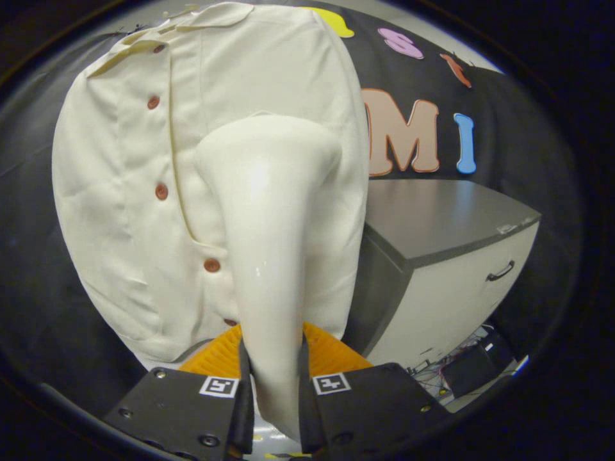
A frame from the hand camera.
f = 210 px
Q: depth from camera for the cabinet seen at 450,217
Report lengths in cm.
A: The camera is 22.9 centimeters from the cabinet seen at 450,217.
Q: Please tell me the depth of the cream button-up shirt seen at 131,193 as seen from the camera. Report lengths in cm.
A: Looks like 13.8 centimeters.
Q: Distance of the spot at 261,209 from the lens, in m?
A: Approximately 0.096 meters.
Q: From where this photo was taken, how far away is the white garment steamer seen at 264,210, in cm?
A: It's 9.6 centimeters away.
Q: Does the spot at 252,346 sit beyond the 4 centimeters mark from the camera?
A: yes
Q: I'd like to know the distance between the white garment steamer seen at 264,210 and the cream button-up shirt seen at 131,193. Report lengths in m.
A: Around 0.147 meters, point to point.
